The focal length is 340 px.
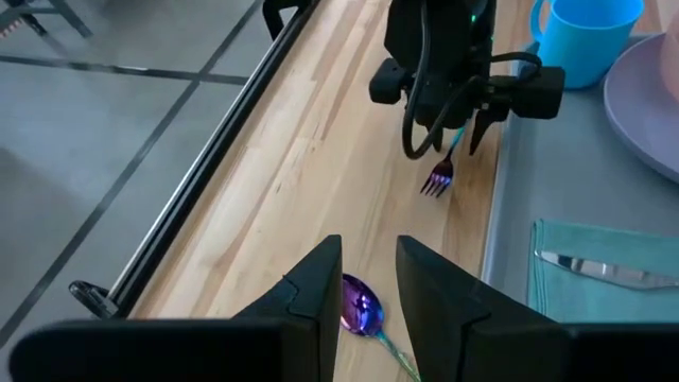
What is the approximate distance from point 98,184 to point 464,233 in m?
2.013

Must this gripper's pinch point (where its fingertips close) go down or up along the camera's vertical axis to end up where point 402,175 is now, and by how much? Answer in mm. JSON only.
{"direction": "up", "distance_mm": 41}

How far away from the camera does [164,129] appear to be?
6.278 feet

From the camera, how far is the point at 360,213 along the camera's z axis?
400 mm

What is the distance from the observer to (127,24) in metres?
2.756

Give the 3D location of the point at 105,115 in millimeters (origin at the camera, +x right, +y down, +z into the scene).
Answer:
(-1473, -492, 2118)

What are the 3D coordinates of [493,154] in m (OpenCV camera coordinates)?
(0.180, -0.047, 0.406)

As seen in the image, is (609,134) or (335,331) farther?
(609,134)

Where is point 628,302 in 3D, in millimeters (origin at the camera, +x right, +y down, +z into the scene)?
(243, 92, 288)

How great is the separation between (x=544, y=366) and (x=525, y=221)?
1.147 ft

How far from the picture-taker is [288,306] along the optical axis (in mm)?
63

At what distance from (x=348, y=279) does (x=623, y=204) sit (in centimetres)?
28.5

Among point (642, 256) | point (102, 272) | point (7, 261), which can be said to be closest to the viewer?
point (642, 256)

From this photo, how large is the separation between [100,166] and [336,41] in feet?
6.035

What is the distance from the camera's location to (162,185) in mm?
1680

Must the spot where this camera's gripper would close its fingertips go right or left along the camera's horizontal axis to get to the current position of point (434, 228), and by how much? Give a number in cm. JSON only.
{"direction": "right", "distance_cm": 9.0}

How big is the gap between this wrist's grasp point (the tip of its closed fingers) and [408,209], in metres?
0.287

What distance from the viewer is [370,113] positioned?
1.586 feet

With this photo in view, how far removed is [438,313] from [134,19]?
3.545 metres

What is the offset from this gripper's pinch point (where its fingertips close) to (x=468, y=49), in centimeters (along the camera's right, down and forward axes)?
(8.2, -12.4, 13.9)

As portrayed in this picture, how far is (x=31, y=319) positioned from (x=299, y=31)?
168.8 cm

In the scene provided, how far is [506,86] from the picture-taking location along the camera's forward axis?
1.066 feet

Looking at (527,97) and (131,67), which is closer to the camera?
(527,97)

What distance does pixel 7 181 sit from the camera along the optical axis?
195.0 centimetres

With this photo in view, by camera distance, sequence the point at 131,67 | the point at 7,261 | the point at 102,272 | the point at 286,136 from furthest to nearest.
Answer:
the point at 131,67 → the point at 7,261 → the point at 102,272 → the point at 286,136

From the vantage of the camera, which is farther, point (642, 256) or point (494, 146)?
point (494, 146)

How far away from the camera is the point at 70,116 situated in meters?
2.189
